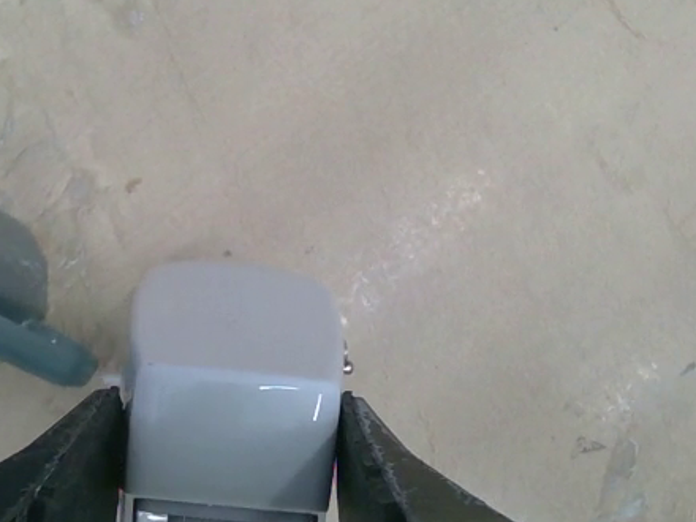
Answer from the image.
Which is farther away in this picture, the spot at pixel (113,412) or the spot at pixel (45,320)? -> The spot at pixel (45,320)
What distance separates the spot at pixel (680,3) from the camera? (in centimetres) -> Roughly 38.0 cm
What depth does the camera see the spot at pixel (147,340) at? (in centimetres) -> Roughly 12.2 cm
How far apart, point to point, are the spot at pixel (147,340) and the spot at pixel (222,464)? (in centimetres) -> Roughly 2.7 cm
